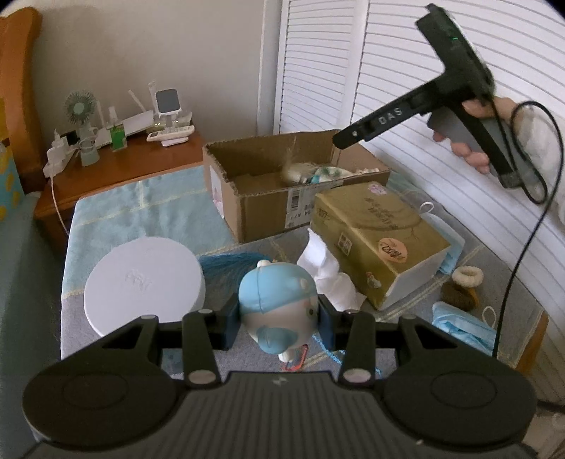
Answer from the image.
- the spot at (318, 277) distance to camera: 21.5cm
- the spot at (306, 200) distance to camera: 29.9cm
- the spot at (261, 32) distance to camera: 73.9cm
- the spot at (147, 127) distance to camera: 67.1cm
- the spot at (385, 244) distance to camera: 22.8cm
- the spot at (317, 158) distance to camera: 43.2cm
